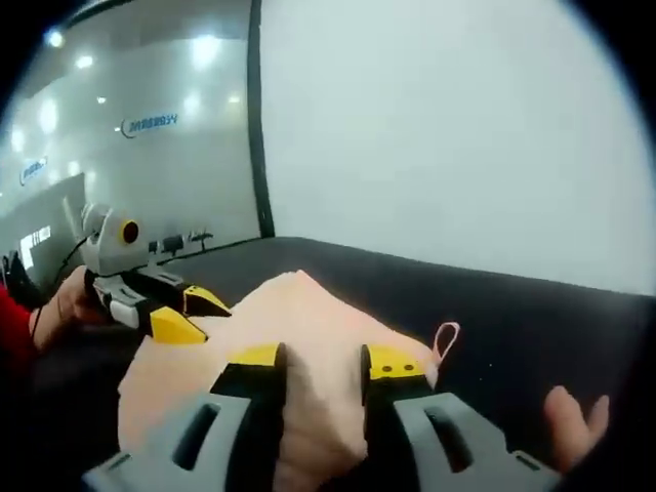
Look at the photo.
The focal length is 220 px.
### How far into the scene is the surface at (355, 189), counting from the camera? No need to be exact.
0.47m.

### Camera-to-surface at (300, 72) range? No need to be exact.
0.50m.

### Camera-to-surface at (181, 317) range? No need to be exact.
0.14m.

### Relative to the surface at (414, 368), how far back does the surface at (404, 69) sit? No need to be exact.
0.20m.

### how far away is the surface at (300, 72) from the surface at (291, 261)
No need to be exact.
0.56m.

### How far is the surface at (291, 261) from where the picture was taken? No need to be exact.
0.45m.

